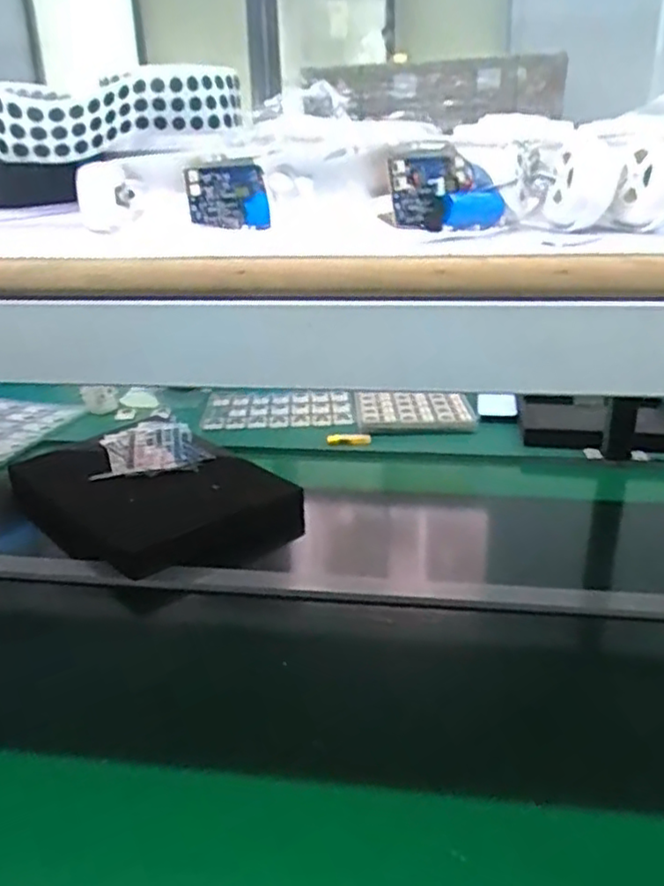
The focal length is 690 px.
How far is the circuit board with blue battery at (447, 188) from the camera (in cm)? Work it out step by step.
Endpoints: (390, 194), (501, 194)
Real size: about 6.1 cm
Size in the image = 501 - 390 = 111 px
Depth = focal length * real size / size in the image = 690 * 6.1 / 111 = 37.9 cm
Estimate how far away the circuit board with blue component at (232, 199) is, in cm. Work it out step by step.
Endpoints: (186, 195), (267, 195)
Real size: about 5.0 cm
Size in the image = 267 - 186 = 81 px
Depth = focal length * real size / size in the image = 690 * 5.0 / 81 = 42.6 cm
